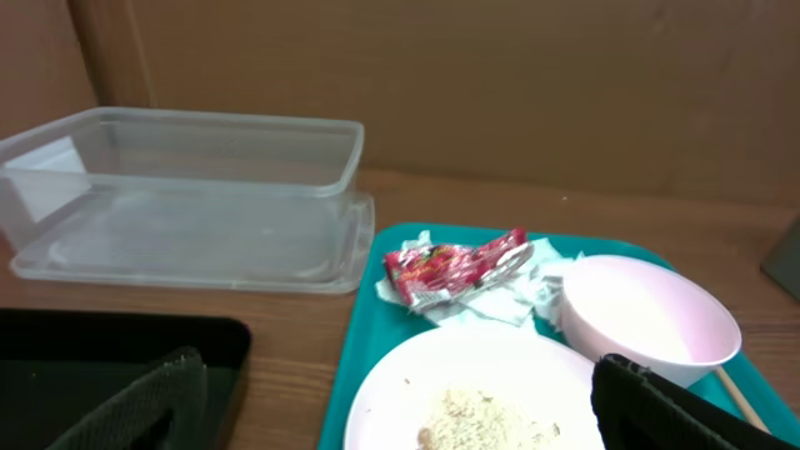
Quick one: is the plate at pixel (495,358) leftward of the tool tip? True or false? False
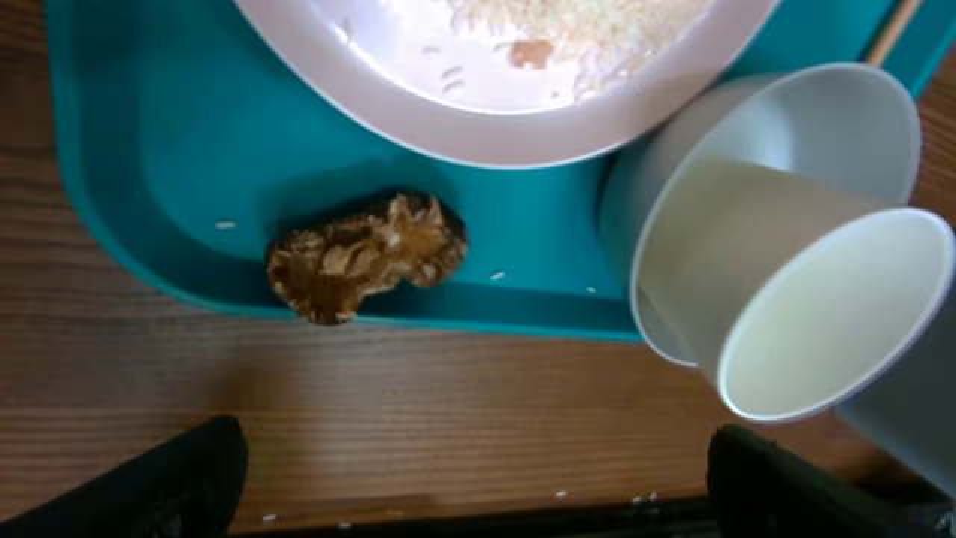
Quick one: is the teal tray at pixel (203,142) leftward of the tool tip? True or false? True
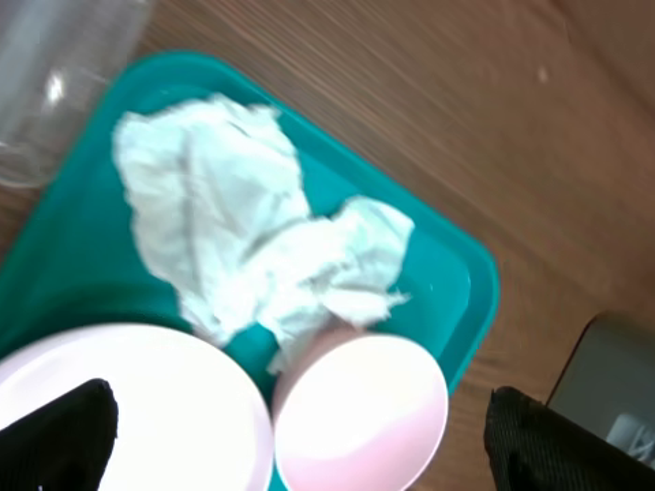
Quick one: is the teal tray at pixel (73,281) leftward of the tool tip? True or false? True
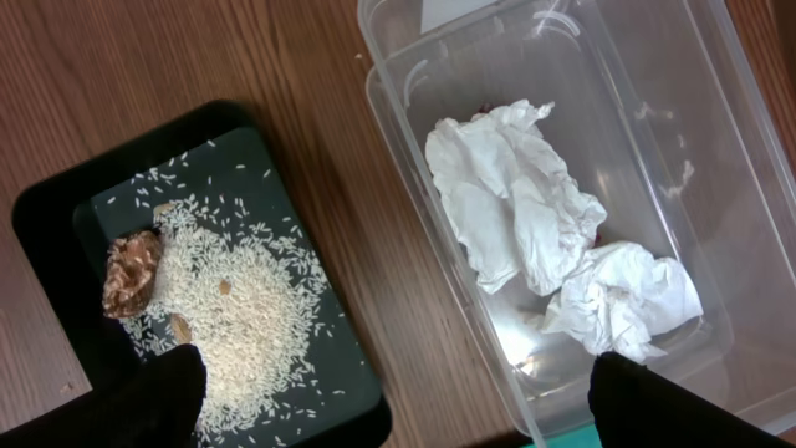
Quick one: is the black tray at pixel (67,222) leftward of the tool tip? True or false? True
